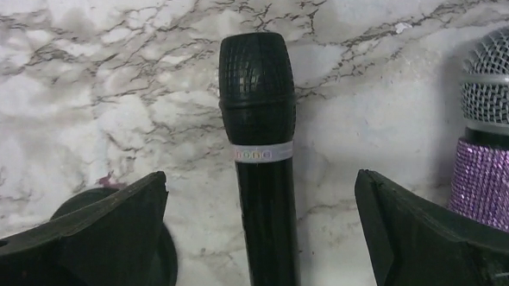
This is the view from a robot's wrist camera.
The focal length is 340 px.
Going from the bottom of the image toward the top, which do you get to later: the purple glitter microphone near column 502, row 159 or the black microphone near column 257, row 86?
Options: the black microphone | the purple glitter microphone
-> the black microphone
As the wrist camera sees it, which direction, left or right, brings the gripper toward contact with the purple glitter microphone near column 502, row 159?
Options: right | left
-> right
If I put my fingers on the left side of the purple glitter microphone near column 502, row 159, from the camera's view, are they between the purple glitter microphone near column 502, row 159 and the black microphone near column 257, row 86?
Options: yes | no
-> yes
